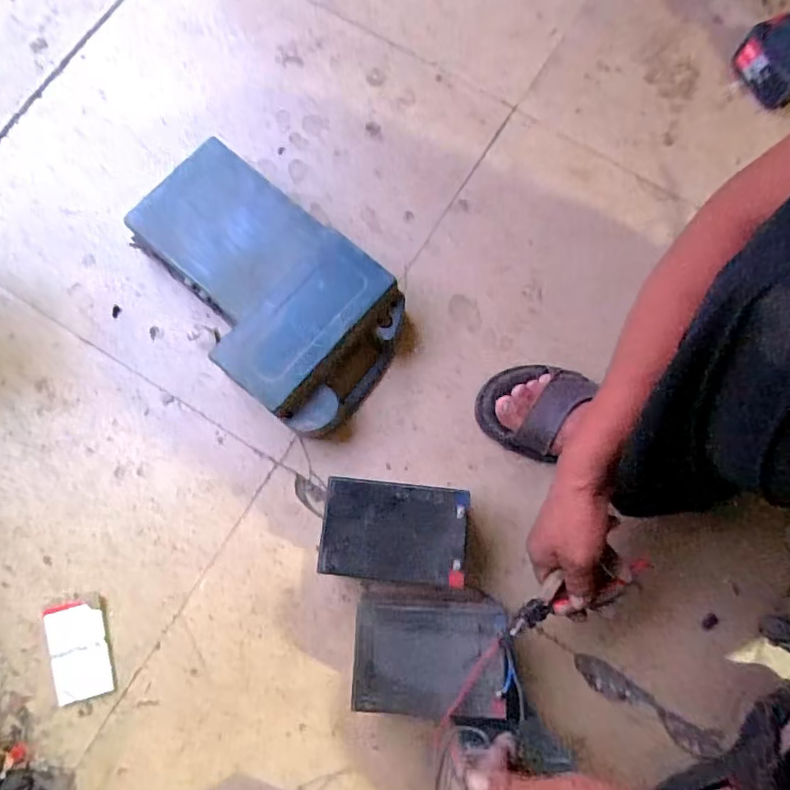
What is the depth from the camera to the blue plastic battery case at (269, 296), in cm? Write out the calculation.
Edges: (147, 194), (377, 383)
Actual size across the line of sight ≈ 37.0 cm
Size in pixels = √((377 − 147)² + (383 − 194)²) = 298 px
Focal length ≈ 520 px
Distance = focal length × actual size / size in pixels = 520 × 37.0 / 298 = 64.6 cm
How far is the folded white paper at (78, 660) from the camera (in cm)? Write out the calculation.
Edges: (68, 602), (86, 700)
Actual size across the line of sight ≈ 11.6 cm
Size in pixels = √((86 − 68)² + (700 − 602)²) = 100 px
Distance = focal length × actual size / size in pixels = 520 × 11.6 / 100 = 60.3 cm
